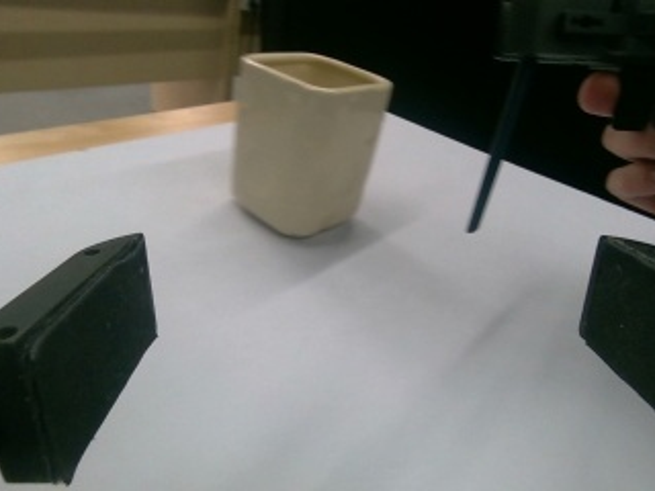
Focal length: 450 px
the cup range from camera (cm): 26
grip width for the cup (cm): 10
